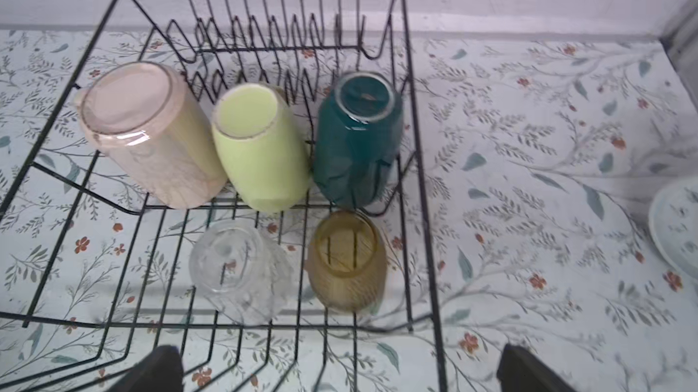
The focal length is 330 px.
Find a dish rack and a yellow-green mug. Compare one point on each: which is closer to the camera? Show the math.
Dish rack: at (84, 244), depth ≈ 36.6 cm
Yellow-green mug: at (258, 139), depth ≈ 25.6 cm
Comparison: 25.6 < 36.6
Closer to the camera: yellow-green mug
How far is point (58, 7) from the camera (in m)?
0.545
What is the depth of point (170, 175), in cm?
29.2
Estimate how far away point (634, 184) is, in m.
0.367
